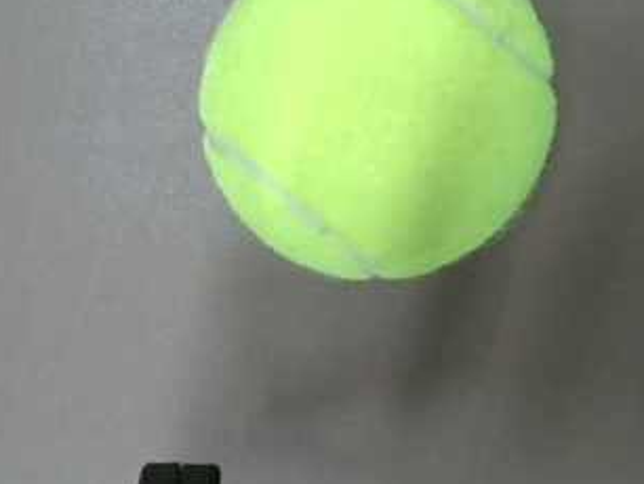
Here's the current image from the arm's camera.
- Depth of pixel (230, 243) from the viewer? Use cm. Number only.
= 18.6
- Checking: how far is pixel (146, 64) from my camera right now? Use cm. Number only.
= 17.7
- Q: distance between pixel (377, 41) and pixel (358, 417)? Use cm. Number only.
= 10.0
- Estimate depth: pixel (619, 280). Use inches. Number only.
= 7.2
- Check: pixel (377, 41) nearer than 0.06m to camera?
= no
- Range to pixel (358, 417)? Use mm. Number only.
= 194
